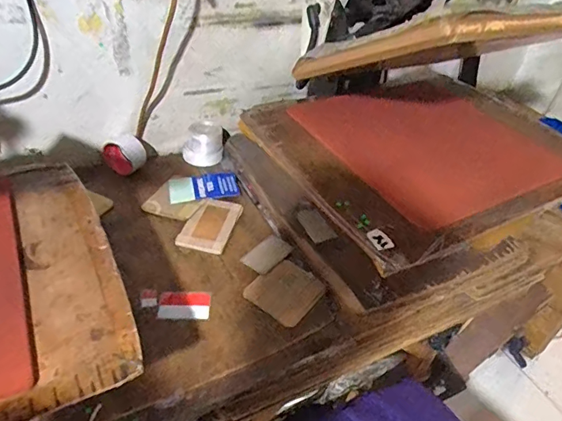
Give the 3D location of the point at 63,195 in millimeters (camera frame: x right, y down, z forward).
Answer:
(-337, -24, 709)

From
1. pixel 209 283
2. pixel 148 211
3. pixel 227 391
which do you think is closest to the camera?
pixel 227 391

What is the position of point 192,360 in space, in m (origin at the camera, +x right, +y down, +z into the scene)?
(-0.132, 0.225, 0.683)

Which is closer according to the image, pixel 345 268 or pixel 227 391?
pixel 227 391

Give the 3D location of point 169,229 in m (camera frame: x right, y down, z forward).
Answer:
(-0.215, 0.036, 0.879)

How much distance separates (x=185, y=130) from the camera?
107.2 centimetres

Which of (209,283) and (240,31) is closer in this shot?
(209,283)

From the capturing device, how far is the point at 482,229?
676 mm

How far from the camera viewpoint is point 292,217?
0.916 m

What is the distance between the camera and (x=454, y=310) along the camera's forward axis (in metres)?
0.873

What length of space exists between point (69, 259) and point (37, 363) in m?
0.154

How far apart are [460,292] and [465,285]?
0.053ft

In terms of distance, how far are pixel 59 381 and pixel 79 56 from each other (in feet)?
2.093

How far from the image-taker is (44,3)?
756 mm

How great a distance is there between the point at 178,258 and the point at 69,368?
0.358 meters

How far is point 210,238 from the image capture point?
2.881ft

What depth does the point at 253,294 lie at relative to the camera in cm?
79.4

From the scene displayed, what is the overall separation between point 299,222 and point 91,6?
0.545 meters

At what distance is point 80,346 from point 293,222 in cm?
48.9

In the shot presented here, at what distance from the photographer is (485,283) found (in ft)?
2.916

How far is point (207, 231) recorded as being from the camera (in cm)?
88.8

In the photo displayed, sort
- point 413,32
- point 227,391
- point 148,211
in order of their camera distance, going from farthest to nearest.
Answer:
point 148,211 → point 227,391 → point 413,32

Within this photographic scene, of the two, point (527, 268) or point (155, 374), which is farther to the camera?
point (527, 268)
